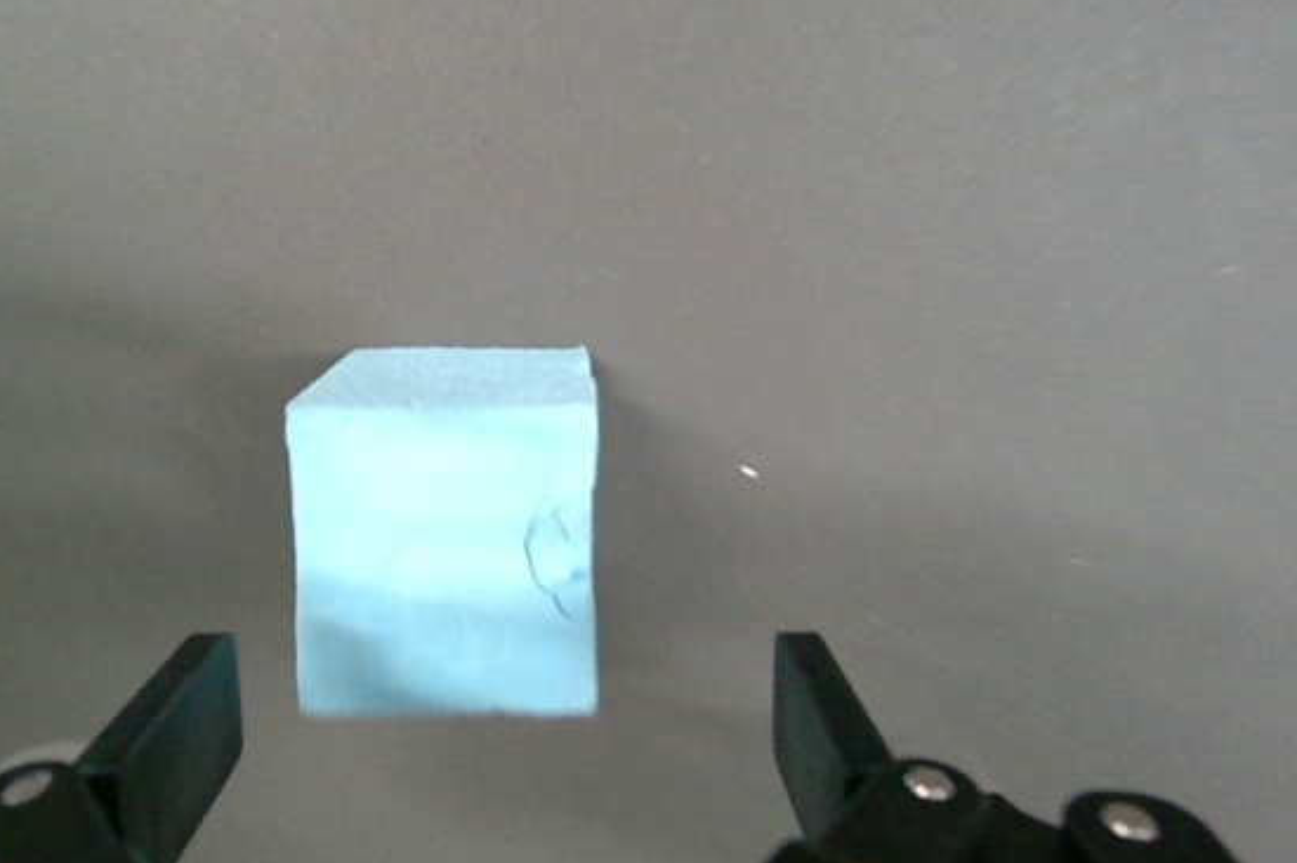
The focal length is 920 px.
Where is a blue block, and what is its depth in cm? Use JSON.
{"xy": [439, 458], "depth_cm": 15.6}
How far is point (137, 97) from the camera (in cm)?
20.4
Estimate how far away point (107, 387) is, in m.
0.215
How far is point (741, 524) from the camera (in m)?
0.223
